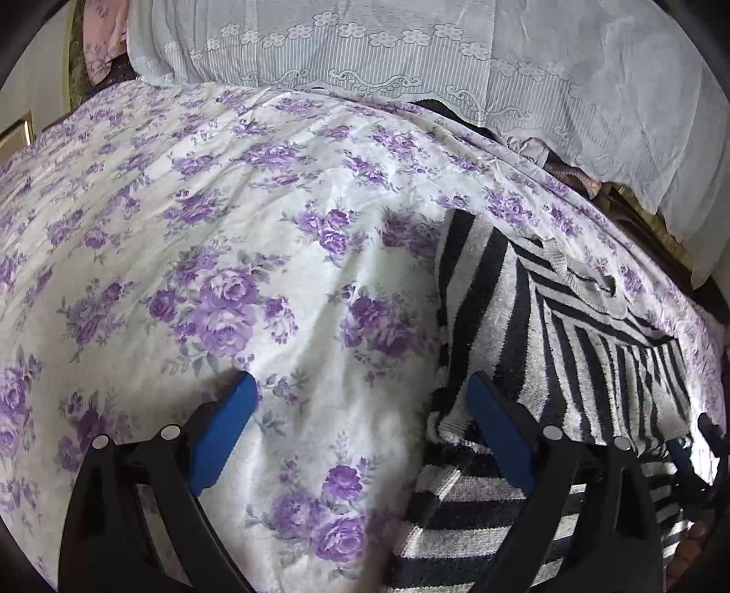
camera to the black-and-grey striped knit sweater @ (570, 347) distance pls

15.3cm

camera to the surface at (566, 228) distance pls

29.7cm

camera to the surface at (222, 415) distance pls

8.1cm

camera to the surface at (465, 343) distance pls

13.2cm

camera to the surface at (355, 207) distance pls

21.1cm

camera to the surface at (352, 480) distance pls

10.0cm

